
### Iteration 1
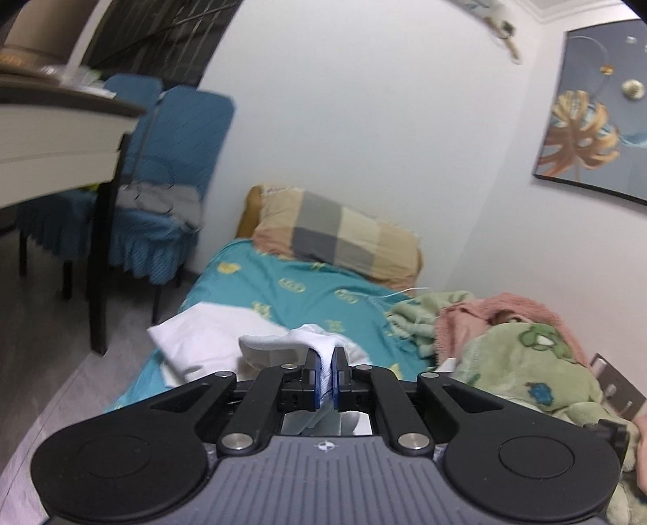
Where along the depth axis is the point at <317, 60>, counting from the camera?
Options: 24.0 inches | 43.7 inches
43.7 inches
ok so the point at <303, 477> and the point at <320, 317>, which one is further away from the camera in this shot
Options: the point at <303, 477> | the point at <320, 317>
the point at <320, 317>
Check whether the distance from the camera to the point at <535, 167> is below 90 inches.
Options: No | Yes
Yes
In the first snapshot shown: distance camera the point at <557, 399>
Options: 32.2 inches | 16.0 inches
16.0 inches

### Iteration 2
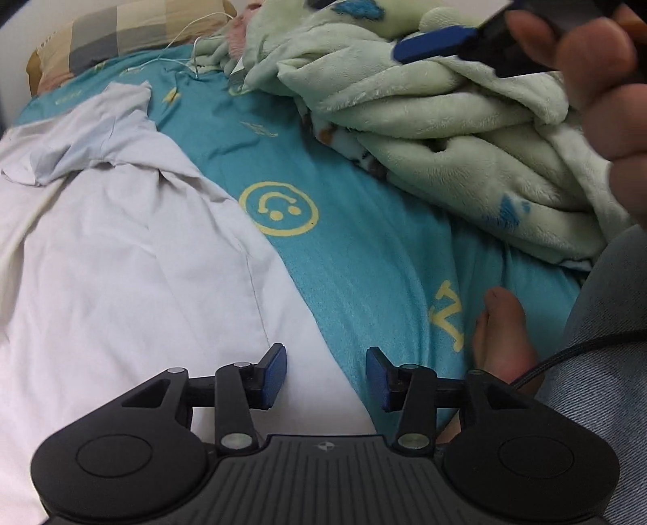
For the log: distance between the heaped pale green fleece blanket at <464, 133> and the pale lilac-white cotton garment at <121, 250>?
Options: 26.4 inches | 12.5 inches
12.5 inches
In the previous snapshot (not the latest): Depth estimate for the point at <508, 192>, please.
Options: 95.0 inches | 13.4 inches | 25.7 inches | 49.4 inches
49.4 inches
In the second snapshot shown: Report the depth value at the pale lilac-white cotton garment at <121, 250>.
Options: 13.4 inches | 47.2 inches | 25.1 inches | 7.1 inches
7.1 inches
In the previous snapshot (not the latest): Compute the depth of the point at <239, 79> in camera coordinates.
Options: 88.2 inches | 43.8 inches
43.8 inches
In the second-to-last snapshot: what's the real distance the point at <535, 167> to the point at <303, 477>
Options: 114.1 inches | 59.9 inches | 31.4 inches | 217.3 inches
59.9 inches
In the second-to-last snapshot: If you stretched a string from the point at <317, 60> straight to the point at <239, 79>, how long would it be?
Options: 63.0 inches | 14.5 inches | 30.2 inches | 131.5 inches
14.5 inches
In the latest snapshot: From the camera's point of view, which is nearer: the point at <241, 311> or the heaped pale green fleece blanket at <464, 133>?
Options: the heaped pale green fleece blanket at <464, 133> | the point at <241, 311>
the point at <241, 311>
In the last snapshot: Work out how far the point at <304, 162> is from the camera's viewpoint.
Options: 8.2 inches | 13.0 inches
13.0 inches
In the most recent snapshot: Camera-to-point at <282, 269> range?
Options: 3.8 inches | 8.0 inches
8.0 inches
